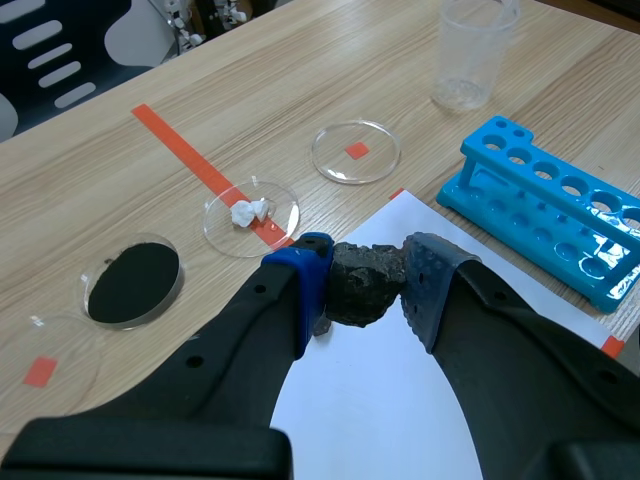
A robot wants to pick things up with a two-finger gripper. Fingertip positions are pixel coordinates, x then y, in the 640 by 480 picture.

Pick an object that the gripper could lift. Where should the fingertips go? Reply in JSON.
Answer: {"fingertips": [[251, 199], [251, 237]]}

